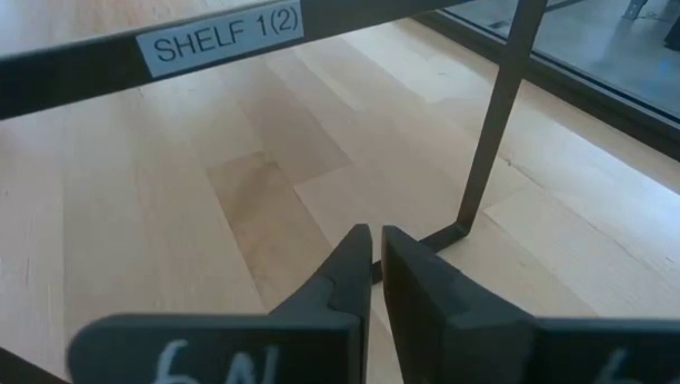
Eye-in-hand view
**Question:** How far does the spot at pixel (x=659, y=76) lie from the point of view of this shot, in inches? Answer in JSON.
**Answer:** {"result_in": 67.6}

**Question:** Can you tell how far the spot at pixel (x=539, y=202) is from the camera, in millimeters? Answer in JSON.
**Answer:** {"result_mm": 239}

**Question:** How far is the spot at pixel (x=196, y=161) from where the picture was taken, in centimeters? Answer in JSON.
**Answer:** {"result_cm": 27.3}

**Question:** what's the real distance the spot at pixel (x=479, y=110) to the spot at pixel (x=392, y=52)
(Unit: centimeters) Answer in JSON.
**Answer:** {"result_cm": 12.6}

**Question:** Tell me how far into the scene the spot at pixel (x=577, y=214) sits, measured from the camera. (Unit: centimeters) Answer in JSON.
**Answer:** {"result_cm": 23.1}

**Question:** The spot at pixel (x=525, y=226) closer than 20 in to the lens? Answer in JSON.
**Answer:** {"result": true}

